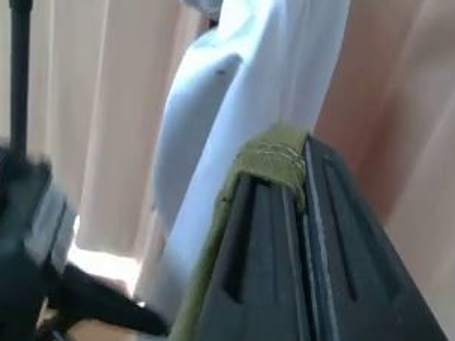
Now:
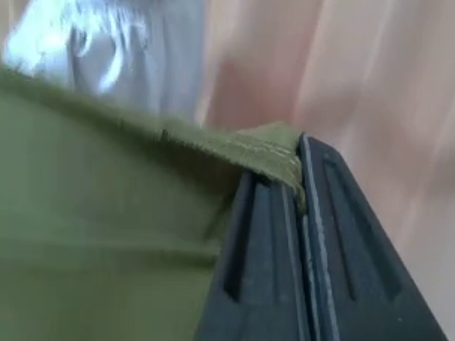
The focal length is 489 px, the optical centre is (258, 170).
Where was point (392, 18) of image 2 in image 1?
out of view
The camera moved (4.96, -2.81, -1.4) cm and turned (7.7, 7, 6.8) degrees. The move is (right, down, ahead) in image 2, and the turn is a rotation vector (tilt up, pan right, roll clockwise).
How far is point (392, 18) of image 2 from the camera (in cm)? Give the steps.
Match in image 1: out of view, so can't triangulate
Depth: about 52.5 cm
